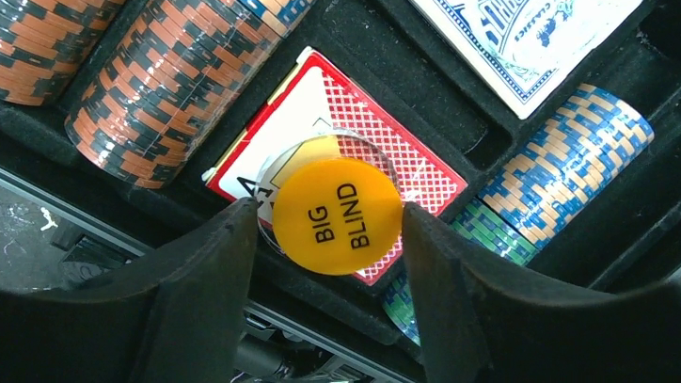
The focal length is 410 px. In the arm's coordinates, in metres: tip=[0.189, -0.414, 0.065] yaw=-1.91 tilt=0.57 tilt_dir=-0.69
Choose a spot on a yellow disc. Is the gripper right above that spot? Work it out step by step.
Yellow disc: at (337, 211)
Where the gripper would land: (327, 209)
Gap right in the image ≈ 0.003 m
Gap up in the image ≈ 0.001 m
Image right, in the arm's axes = (cos(yaw), sin(yaw)) = (cos(-1.91), sin(-1.91)) = (-0.333, -0.943)
Image up, in the arm's axes = (-sin(yaw), cos(yaw)) = (0.943, -0.333)
Move = gap right × image right + gap up × image up = 0.003 × (-0.333, -0.943) + 0.001 × (0.943, -0.333) = (0.000, -0.003) m
Target = tip + move = (0.189, -0.414) + (0.000, -0.003) = (0.189, -0.417) m
Length of the move = √(0.000² + (-0.003)²) = 0.003 m
Lined up (within 0.02 m)? 0.003 < 0.02, so yes
